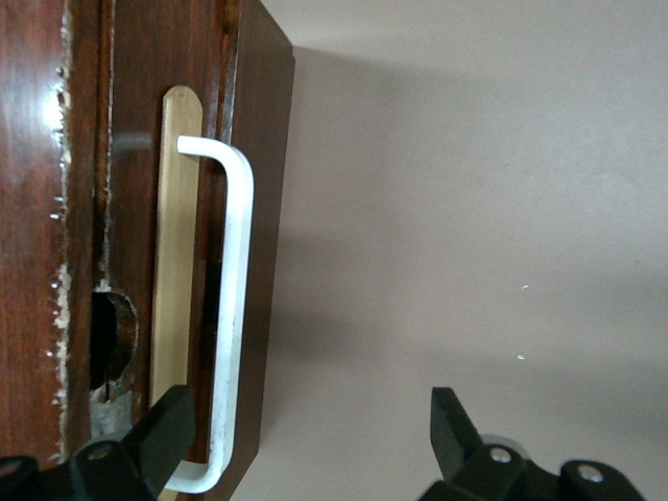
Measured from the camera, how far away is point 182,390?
5.75 inches

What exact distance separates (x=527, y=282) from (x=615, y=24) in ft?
0.604

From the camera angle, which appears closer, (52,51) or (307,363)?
(52,51)

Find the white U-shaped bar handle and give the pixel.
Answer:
(232, 313)

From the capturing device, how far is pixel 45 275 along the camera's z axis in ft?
0.415

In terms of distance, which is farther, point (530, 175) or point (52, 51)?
point (530, 175)

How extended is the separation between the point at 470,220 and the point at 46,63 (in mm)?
264

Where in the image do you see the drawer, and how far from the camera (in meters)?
[130,240], 0.153 meters

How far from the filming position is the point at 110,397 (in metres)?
0.156

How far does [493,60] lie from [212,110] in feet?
0.676

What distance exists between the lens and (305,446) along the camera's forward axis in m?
0.351

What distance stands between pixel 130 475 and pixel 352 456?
0.278 m

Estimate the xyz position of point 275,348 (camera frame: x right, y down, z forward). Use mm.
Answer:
(-53, 79, 345)

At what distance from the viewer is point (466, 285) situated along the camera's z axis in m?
0.309

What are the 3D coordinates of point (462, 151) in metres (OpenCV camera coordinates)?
(0.093, -0.076, 0.298)

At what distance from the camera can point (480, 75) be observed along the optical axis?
290mm

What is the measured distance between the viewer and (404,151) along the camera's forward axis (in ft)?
1.004

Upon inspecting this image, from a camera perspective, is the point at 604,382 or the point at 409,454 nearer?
the point at 604,382

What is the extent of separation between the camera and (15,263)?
128mm
